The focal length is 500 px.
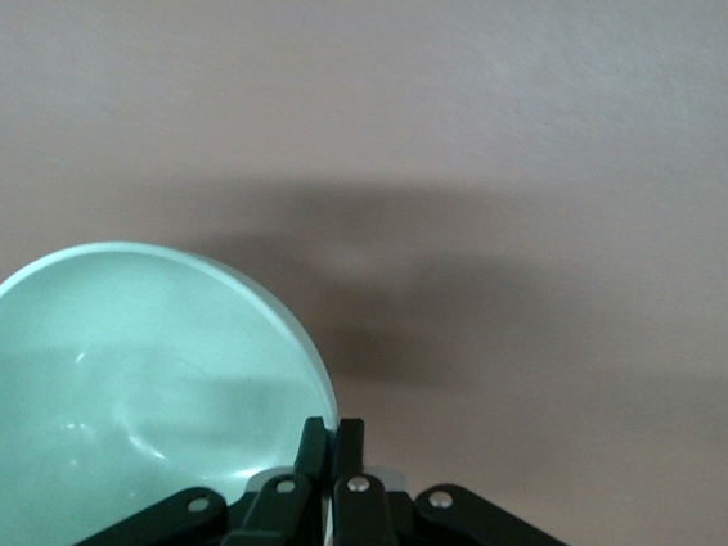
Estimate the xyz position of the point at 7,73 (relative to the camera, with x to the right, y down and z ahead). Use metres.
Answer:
(-0.202, -0.113, 0.279)

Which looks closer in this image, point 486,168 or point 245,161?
point 486,168

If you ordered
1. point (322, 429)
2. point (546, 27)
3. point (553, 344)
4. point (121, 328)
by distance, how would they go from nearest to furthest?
1. point (322, 429)
2. point (121, 328)
3. point (546, 27)
4. point (553, 344)

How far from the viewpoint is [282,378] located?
0.624 ft

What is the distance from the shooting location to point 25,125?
285 millimetres

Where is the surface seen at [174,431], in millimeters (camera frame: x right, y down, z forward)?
(-77, 64, 202)

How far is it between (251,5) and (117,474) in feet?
0.727

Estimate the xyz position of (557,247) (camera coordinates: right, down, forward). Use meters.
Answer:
(0.095, -0.013, 0.244)

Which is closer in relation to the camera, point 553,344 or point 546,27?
point 546,27

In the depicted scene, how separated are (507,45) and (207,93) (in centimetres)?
15.3

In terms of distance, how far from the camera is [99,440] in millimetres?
196

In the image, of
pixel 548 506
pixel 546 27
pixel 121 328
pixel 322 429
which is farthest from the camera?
pixel 548 506

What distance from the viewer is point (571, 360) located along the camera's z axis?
10.05 inches

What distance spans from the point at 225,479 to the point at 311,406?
0.051 m

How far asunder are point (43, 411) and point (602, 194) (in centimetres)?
25.2

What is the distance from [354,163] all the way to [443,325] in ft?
0.317

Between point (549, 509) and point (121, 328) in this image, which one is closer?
point (121, 328)

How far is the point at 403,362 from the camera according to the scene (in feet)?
0.898

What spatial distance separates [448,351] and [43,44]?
27.9cm

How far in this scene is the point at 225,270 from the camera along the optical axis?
0.515 ft

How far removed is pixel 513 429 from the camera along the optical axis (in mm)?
271

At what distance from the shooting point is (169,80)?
0.262 meters

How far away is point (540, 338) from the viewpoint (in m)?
0.256
